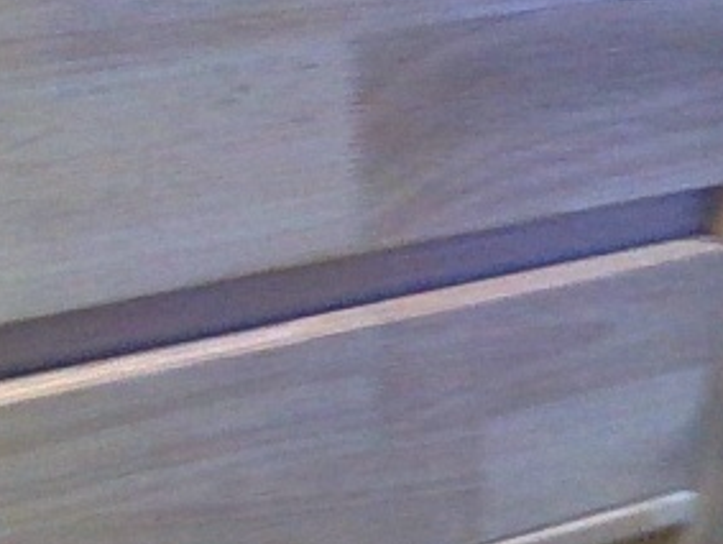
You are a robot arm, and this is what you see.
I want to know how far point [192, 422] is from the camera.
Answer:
~37.9 cm
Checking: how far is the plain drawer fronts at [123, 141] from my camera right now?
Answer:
~32.4 cm
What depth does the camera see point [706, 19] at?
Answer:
~38.0 cm
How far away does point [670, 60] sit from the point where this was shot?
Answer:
~38.2 cm
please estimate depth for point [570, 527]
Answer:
~48.0 cm
